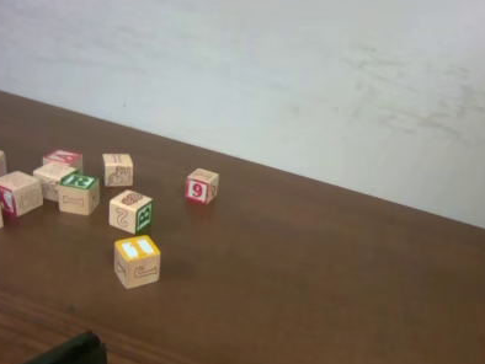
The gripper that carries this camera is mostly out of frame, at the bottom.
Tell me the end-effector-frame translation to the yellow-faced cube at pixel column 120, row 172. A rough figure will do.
Left 0.21 m, down 0.08 m, forward 0.37 m
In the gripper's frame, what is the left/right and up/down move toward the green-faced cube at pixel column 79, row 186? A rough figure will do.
Left 0.22 m, down 0.08 m
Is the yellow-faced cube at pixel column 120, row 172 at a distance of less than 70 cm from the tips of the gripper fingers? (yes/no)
Yes
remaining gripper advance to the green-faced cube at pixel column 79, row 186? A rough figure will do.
0.30 m
